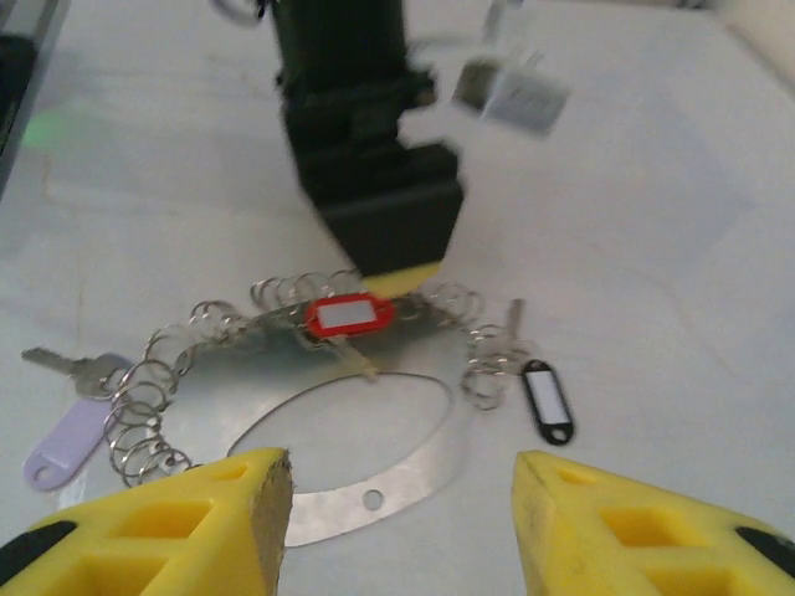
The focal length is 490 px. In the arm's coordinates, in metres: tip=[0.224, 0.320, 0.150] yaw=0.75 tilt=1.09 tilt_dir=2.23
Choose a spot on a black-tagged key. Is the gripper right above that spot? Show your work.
Black-tagged key: pixel (549, 400)
Where the gripper would land: (344, 561)
Gap right in the image ≈ 0.104 m
Gap up in the image ≈ 0.079 m
Image right, in the arm's axes = (cos(yaw), sin(yaw)) = (cos(0.75), sin(0.75)) = (0.732, 0.682)
Image up, in the arm's axes = (-sin(yaw), cos(yaw)) = (-0.682, 0.732)
Move = gap right * image right + gap up * image up = 0.104 * (0.732, 0.682) + 0.079 * (-0.682, 0.732) = (0.022, 0.129) m
New position = tip + move = (0.224, 0.320) + (0.022, 0.129) = (0.246, 0.449) m
Length of the move = sqrt(0.022^2 + 0.129^2) = 0.131 m
Lined up (within 0.02 m)? 0.131 >= 0.02, so no
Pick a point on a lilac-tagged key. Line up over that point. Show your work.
Lilac-tagged key: pixel (62, 445)
Where the gripper would land: (344, 561)
Gap right in the image ≈ -0.129 m
Gap up in the image ≈ 0.042 m
Image right, in the arm's axes = (cos(yaw), sin(yaw)) = (cos(0.75), sin(0.75)) = (0.732, 0.682)
Image up, in the arm's axes = (-sin(yaw), cos(yaw)) = (-0.682, 0.732)
Move = gap right * image right + gap up * image up = -0.129 * (0.732, 0.682) + 0.042 * (-0.682, 0.732) = (-0.123, -0.057) m
New position = tip + move = (0.224, 0.320) + (-0.123, -0.057) = (0.101, 0.263) m
Length of the move = sqrt((-0.123)^2 + (-0.057)^2) = 0.136 m
Lined up to begin with (within 0.02 m)? 0.136 >= 0.02, so no
